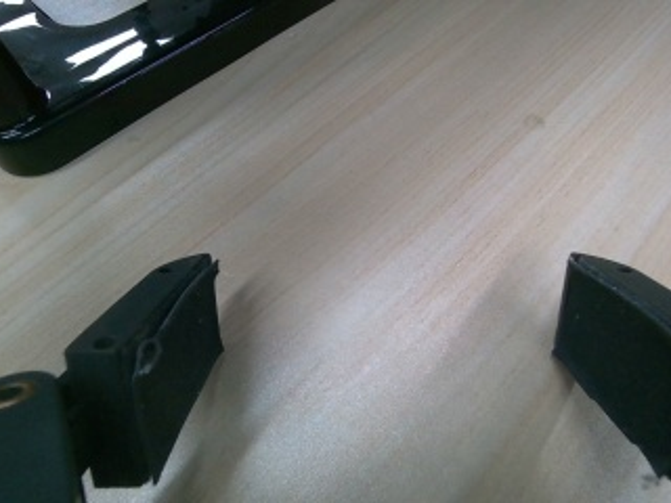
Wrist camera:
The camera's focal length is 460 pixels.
Estimate how far the spot at pixel <225, 189> lies from the spot at pixel <611, 386> in the physical scene. Round it. Answer in a sentence.
The distance of the spot at pixel <611, 386> from the spot at pixel <225, 189> is about 0.10 m.
How far does the spot at pixel <625, 480> lie from the point of view of this shot? Round it. Answer in a sentence.
From the viewpoint of this photo, the spot at pixel <625, 480> is 0.09 m away.
Depth to the spot at pixel <225, 189>, please. Round it. Answer in a sentence.
Relative to the camera, the spot at pixel <225, 189> sits at a depth of 0.12 m.
If I'm looking through this camera, how far away is the spot at pixel <611, 386>? Round it. Answer in a sentence.
The camera is separated from the spot at pixel <611, 386> by 0.07 m.
distance camera the spot at pixel <661, 229>
Round it. Answer in a sentence.
The z-distance from the camera to the spot at pixel <661, 229> is 0.12 m.
